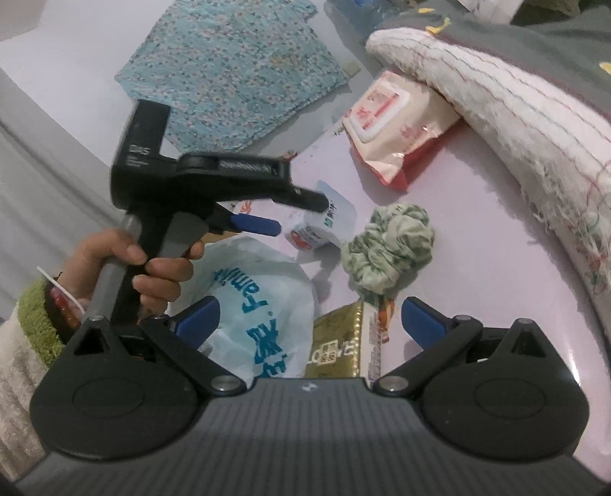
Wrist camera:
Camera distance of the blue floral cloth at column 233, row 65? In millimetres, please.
1611 millimetres
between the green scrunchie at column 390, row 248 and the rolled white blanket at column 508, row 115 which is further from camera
the green scrunchie
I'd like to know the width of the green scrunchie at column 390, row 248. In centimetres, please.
6 centimetres
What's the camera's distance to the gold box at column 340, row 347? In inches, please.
8 inches
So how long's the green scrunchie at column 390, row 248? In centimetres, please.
9 centimetres
